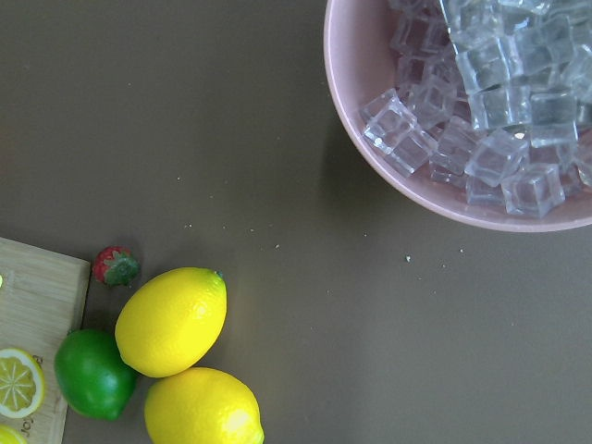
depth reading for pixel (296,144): 33.0 centimeters.
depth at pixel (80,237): 36.6 centimeters.
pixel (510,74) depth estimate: 22.0 centimeters.
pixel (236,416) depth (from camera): 28.8 centimeters.
